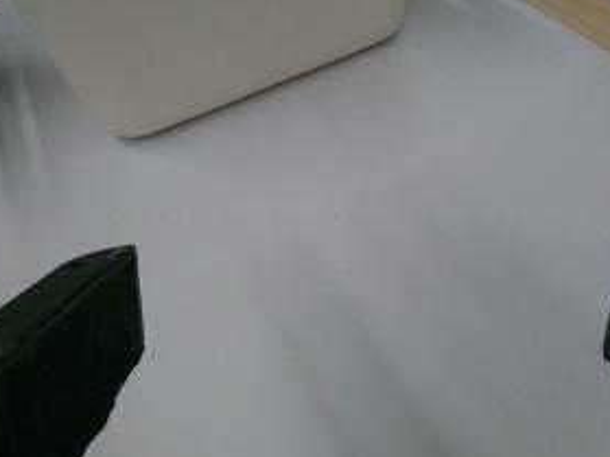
**How much farther from the viewer is the spot at (x=106, y=141) than the bin at pixel (x=213, y=29), in inches? No need to be exact. Leave out the unit.**
2

**The spot at (x=379, y=344) — depth, in inches? No need to be exact. Leave out the unit.**
9

**I want to know how far the spot at (x=482, y=333) is from the camera. I need it in inches. No need to be exact. Leave out the unit.**
9

